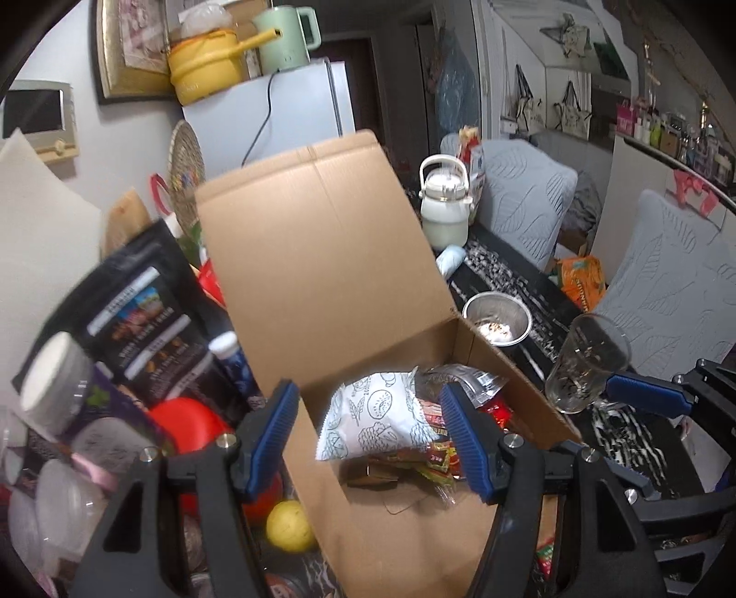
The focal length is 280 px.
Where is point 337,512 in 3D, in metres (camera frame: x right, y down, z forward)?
(-0.022, 0.156, 0.177)

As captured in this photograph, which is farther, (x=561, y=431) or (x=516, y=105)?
(x=516, y=105)

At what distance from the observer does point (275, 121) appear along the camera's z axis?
673 mm

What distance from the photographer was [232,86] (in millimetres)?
557

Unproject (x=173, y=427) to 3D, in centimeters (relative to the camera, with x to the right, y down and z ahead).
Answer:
(-15.6, 9.4, 17.4)

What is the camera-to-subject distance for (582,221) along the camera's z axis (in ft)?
4.699

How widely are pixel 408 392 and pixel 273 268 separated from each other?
0.174m

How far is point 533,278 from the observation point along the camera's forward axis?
1.570 feet

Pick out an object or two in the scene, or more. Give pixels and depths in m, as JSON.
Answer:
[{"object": "cardboard box", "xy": [413, 529], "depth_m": 0.223}]

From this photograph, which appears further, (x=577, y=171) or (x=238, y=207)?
(x=577, y=171)

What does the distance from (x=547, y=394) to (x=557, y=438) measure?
0.121m

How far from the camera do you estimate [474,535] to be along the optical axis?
206 mm

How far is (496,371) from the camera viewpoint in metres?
0.270

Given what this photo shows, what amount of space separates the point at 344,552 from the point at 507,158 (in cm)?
82.7

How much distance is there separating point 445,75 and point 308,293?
2148mm

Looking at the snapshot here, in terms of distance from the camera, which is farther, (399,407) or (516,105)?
(516,105)

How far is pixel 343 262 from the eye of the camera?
0.941 ft

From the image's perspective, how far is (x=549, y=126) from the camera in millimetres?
1496
